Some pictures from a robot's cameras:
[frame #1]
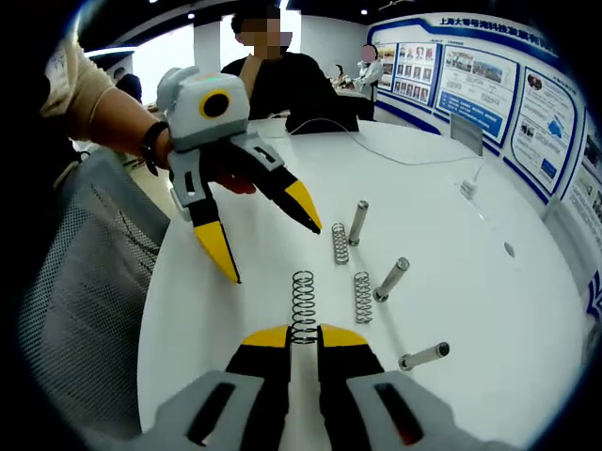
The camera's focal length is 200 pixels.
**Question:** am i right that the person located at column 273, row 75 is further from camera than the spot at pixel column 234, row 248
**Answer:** yes

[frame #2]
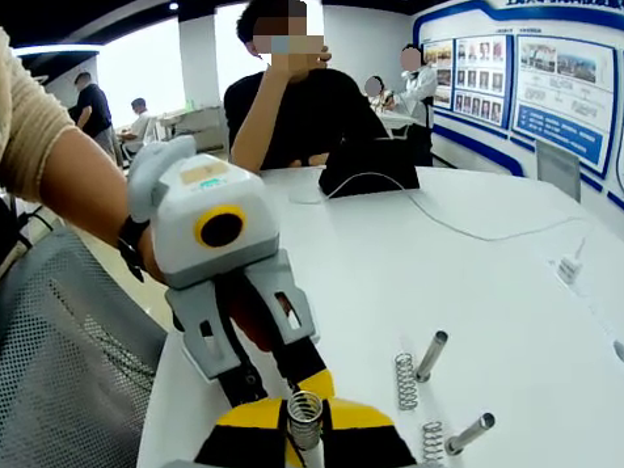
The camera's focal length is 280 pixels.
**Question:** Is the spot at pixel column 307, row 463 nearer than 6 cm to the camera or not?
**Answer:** no

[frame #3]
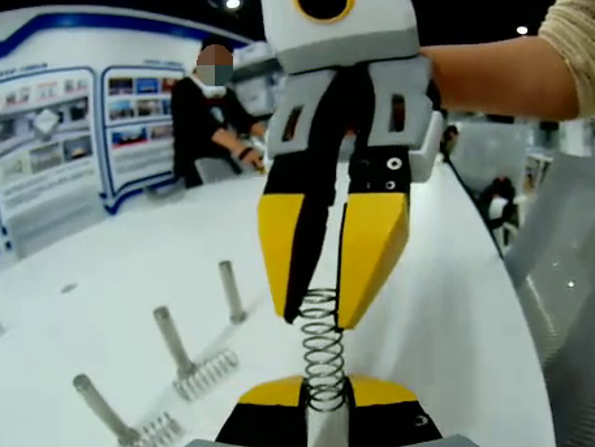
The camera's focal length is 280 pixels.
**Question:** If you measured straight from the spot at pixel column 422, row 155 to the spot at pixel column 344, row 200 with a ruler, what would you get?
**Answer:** 59.1 cm

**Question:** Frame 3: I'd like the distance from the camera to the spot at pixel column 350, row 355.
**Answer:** 18.7 cm

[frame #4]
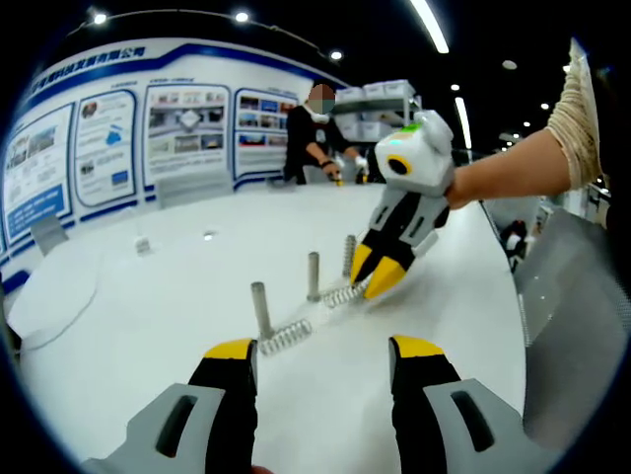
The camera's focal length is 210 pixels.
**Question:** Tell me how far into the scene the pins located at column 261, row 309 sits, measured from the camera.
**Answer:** 16.7 cm

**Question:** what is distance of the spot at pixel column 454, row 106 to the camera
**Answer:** 291.0 cm

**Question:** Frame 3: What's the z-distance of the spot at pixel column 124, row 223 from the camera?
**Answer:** 76.3 cm

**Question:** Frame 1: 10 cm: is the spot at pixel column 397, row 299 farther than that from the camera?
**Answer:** yes

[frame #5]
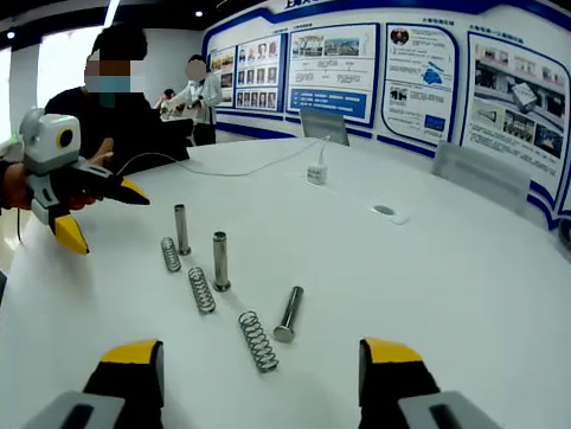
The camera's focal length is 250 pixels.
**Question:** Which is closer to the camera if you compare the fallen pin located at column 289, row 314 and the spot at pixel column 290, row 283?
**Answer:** the fallen pin located at column 289, row 314

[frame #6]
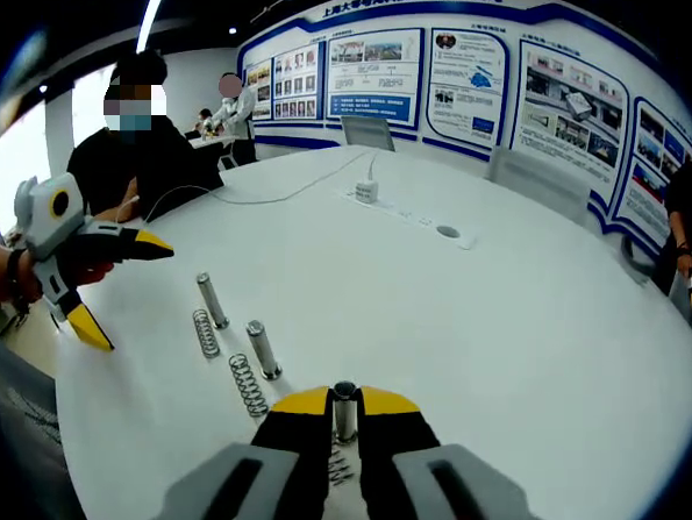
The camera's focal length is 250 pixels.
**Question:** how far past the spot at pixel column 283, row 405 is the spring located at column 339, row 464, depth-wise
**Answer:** 3.8 cm

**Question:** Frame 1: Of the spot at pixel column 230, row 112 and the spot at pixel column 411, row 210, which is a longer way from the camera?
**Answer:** the spot at pixel column 411, row 210

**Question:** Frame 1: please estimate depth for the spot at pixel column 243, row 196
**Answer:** 29.5 cm

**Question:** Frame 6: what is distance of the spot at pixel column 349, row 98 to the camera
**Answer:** 224.5 cm

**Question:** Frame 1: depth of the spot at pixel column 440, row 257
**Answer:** 22.3 cm

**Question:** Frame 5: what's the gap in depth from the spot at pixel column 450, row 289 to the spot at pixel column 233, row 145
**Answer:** 64.5 cm

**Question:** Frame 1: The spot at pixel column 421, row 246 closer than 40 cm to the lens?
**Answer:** yes

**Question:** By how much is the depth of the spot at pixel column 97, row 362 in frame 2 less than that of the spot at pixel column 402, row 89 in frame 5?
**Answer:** 161.2 cm

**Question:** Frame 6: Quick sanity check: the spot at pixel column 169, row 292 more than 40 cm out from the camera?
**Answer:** no

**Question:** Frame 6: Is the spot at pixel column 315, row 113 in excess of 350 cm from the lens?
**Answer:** no

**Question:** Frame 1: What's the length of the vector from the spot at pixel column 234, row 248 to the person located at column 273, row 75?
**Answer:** 68.4 cm

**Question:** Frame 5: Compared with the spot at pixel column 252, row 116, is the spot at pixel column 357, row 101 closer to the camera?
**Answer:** yes

